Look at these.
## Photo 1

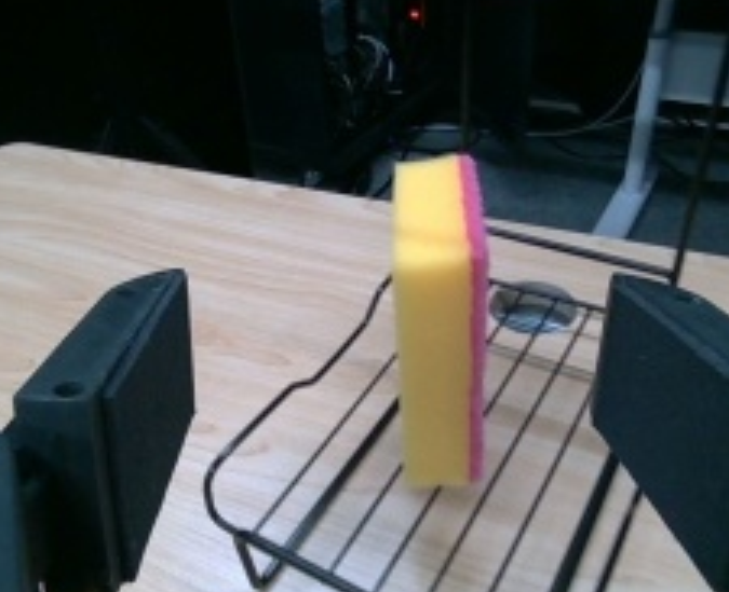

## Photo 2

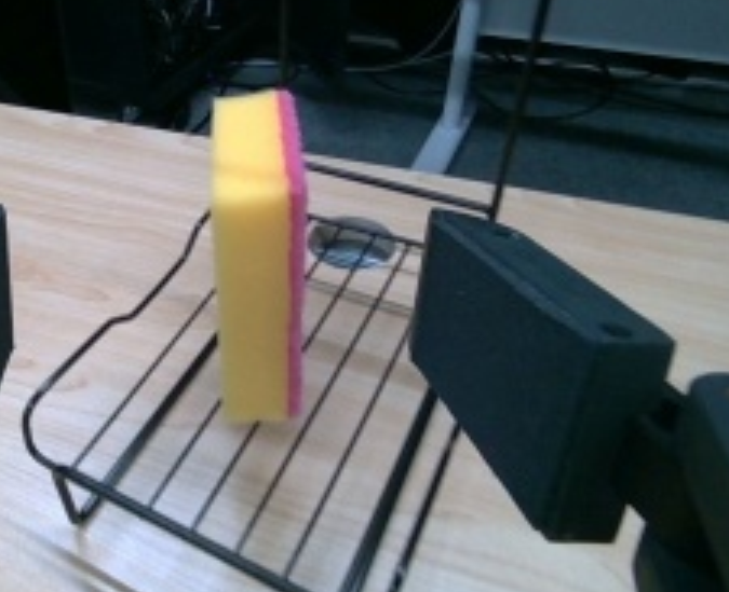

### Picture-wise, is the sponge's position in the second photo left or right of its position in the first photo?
left

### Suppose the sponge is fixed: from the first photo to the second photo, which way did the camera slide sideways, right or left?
right

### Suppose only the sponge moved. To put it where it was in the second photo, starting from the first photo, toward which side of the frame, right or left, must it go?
left

